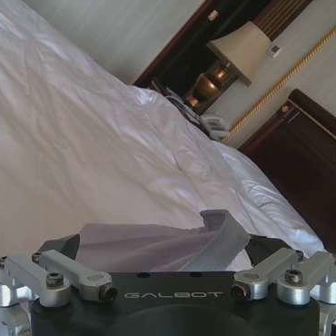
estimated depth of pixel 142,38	367 cm.
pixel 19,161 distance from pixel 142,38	338 cm.
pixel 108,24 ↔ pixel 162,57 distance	66 cm.
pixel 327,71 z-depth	236 cm.
